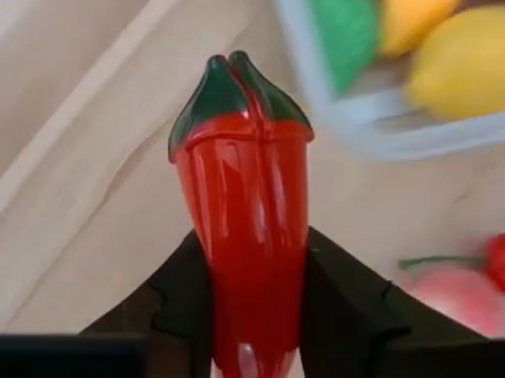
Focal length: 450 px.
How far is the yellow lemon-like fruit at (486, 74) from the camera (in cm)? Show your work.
True size ≈ 3.9 cm
Edge pixels: (475, 8), (493, 112)
Size in the image = √((493 − 475)² + (112 − 8)²) = 106 px
Depth = focal length × true size / size in the image = 450 × 3.9 / 106 = 16.6 cm
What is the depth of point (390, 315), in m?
0.064
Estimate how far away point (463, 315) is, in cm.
16.0
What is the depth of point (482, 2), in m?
0.187
